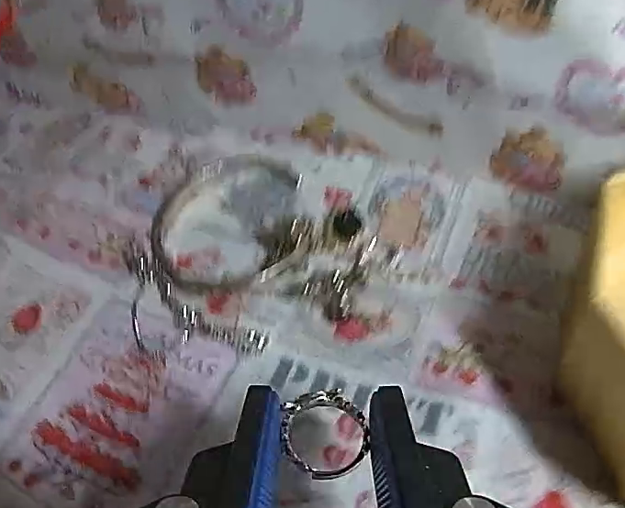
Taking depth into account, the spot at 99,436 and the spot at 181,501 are 8 centimeters apart.
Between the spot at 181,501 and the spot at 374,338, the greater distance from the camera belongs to the spot at 374,338.
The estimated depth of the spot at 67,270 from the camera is 19 centimeters.
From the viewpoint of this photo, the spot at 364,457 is 14 centimeters away.
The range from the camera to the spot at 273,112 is 24 centimeters.
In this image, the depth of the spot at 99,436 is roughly 15 centimeters.
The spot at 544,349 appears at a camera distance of 16 centimeters.
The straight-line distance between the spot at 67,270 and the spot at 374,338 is 11 centimeters.
